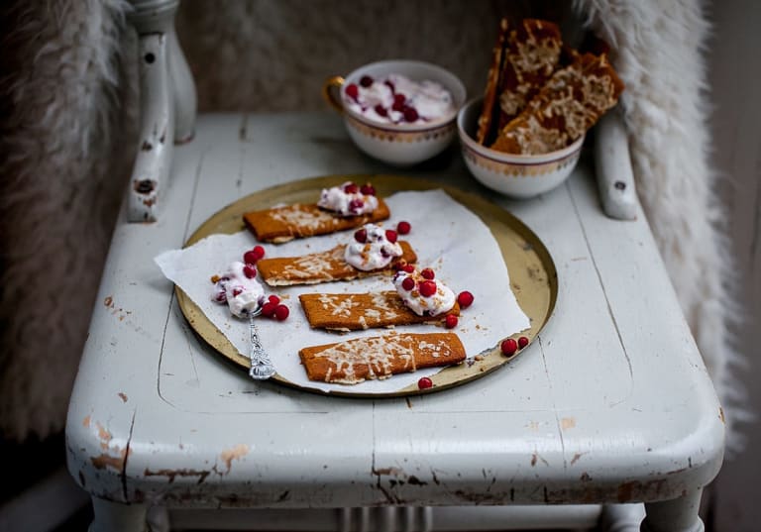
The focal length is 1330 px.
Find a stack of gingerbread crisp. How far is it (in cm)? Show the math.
Location: (543, 90)
Edges: (477, 133), (604, 51)
Apparent size = sqrt((604 - 477)^2 + (133 - 51)^2) = 151 px
Actual size: about 12.2 cm
Depth = focal length * actual size / apparent size = 1330 * 12.2 / 151 = 107.5 cm
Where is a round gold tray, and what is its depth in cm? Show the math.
Location: (497, 219)
Edges: (185, 246), (557, 281)
Apparent size = sqrt((557 - 185)^2 + (281 - 246)^2) = 374 px
Actual size: about 29.1 cm
Depth = focal length * actual size / apparent size = 1330 * 29.1 / 374 = 103.5 cm
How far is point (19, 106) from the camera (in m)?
1.109
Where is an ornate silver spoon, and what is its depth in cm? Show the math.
Location: (258, 352)
Edges: (253, 311), (263, 379)
Apparent size = sqrt((263 - 253)^2 + (379 - 311)^2) = 69 px
Actual size: about 4.8 cm
Depth = focal length * actual size / apparent size = 1330 * 4.8 / 69 = 92.5 cm
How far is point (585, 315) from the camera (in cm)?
97.7
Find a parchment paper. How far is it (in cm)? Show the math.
Location: (432, 247)
Edges: (170, 279), (506, 276)
Apparent size = sqrt((506 - 170)^2 + (279 - 276)^2) = 336 px
Actual size: about 25.5 cm
Depth = focal length * actual size / apparent size = 1330 * 25.5 / 336 = 100.9 cm
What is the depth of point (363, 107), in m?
1.117
